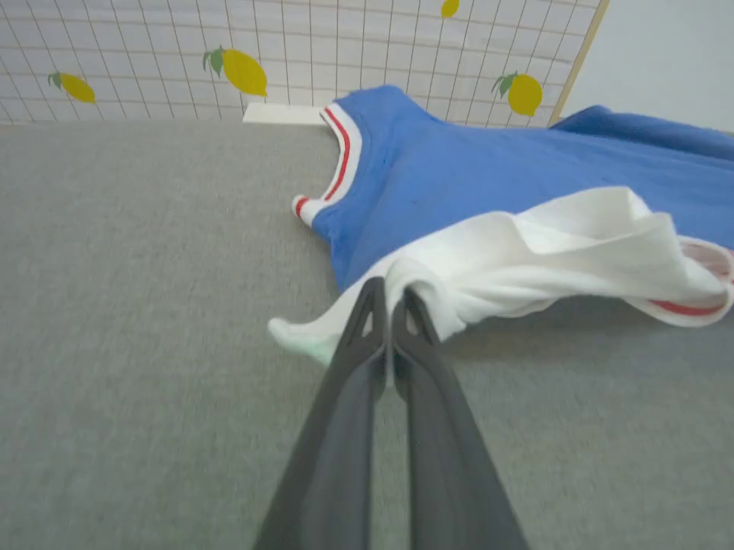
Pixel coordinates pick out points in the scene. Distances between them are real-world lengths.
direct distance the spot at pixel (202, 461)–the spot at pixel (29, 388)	8.2 cm
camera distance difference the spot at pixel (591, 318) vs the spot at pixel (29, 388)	3.7 cm
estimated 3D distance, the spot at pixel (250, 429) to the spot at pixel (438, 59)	78.7 cm
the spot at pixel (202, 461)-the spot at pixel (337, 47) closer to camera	the spot at pixel (202, 461)
